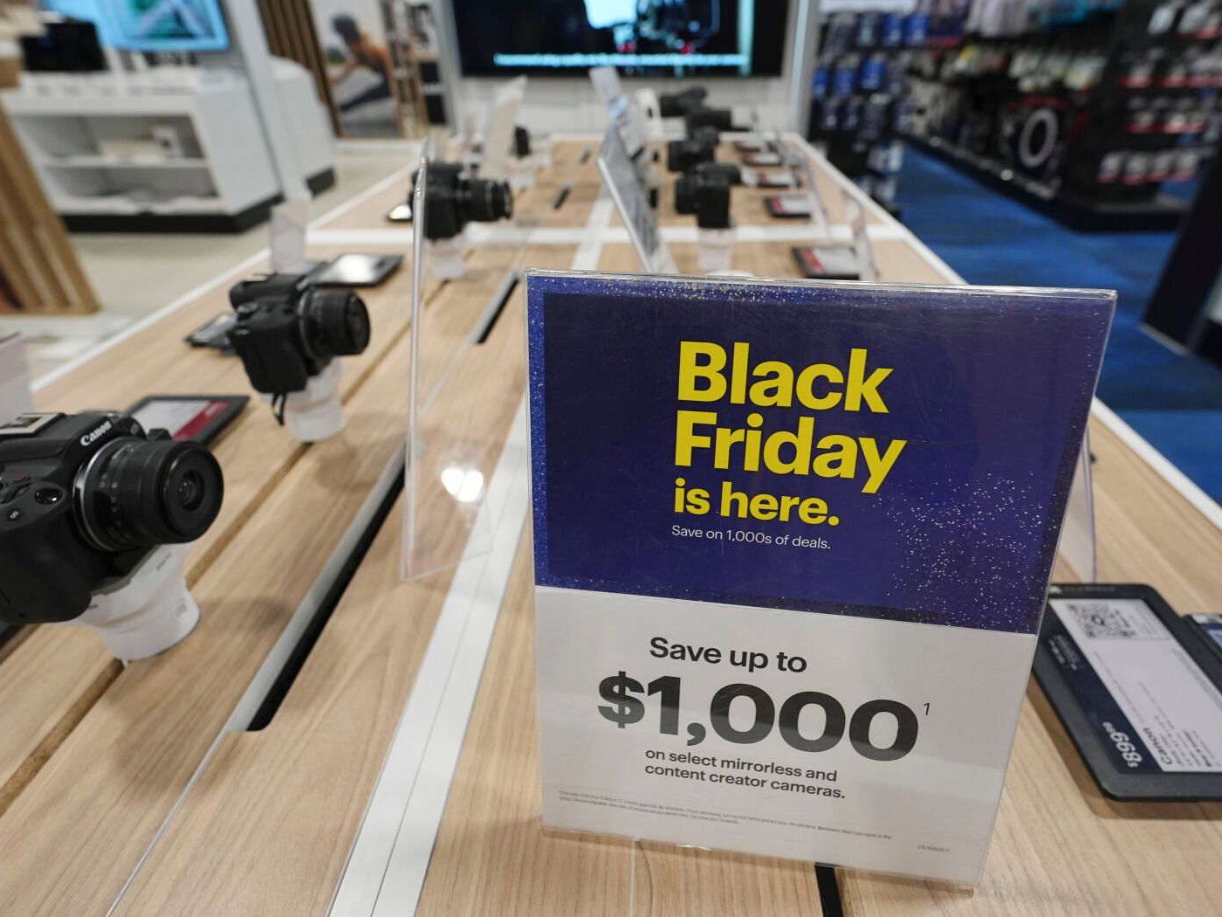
**Question:** Would the camera lens at (148,493) go between two walls 30 millimetres apart? True or false?
**Answer:** False

**Question:** Work out which of the white camera stand at (145,608) and the black dslr camera at (71,511) is closer to the camera.
**Answer:** The black dslr camera

**Question:** Let me know the depth of the camera lens at (148,493).
**Answer:** 344 millimetres

